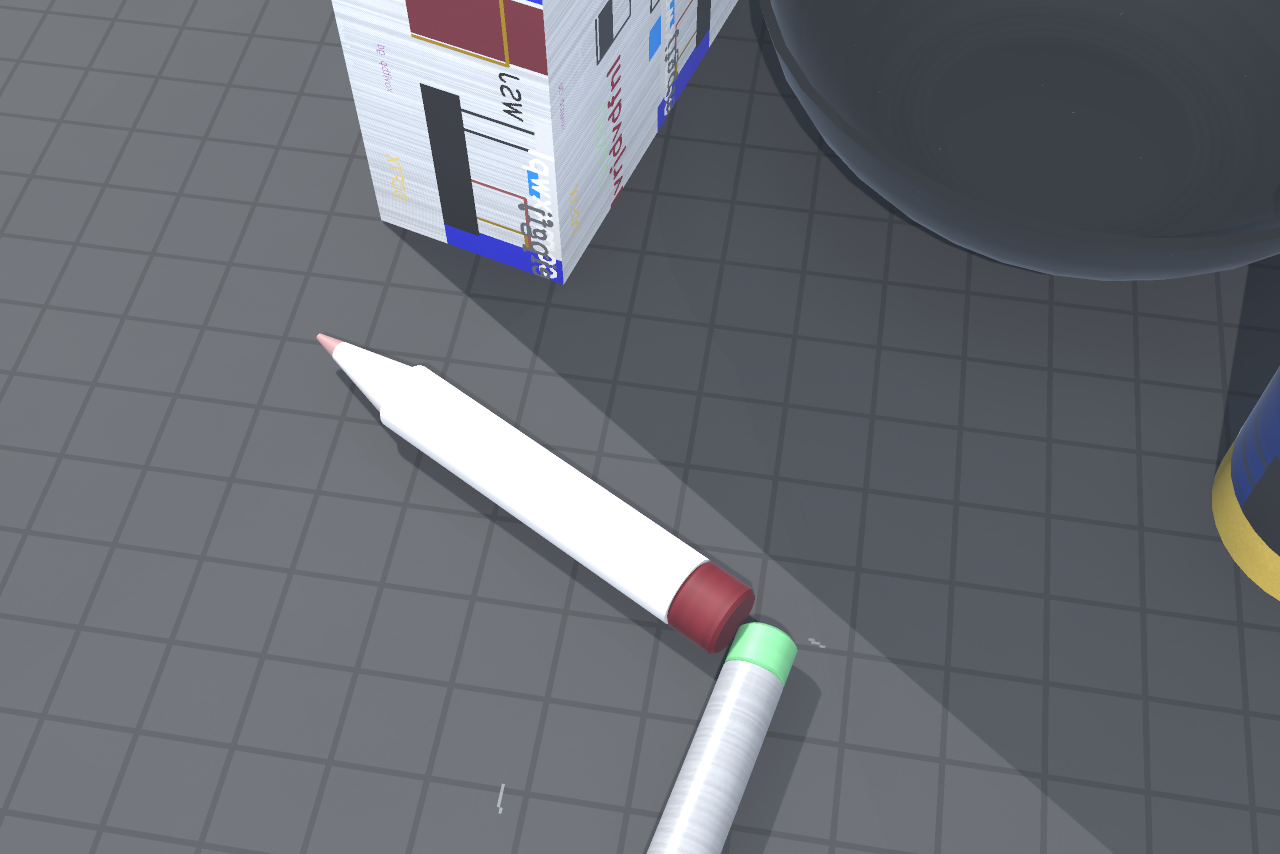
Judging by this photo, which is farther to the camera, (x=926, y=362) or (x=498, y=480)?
(x=926, y=362)

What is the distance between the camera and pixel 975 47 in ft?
1.513

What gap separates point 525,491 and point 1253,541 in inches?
6.97

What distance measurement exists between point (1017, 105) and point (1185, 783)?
0.698ft

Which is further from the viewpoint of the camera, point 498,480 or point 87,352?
point 87,352

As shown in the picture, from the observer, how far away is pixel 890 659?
1.151ft

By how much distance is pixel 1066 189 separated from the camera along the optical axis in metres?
0.428

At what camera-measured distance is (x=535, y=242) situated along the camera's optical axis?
1.323ft

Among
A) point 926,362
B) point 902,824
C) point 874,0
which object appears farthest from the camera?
point 874,0

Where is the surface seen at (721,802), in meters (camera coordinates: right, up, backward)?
(0.018, -0.082, -0.318)

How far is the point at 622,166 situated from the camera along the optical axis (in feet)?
1.397

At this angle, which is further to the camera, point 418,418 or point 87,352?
point 87,352

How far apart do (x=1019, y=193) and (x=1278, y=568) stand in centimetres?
13.4

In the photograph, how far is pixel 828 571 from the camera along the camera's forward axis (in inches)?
14.33

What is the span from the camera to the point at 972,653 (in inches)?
13.84

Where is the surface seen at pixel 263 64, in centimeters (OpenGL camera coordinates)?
(-11.9, 11.5, -46.5)

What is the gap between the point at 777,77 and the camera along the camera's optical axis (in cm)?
46.0

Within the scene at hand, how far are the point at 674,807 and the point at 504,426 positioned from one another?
0.105 meters

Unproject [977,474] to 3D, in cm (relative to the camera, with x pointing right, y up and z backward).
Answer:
(8.7, -1.2, -37.9)

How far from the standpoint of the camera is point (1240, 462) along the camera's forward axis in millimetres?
355

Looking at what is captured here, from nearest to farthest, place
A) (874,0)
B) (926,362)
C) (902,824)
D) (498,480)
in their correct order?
(902,824) < (498,480) < (926,362) < (874,0)

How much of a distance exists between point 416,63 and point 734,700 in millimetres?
174

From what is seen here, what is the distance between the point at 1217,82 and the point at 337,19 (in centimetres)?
26.6
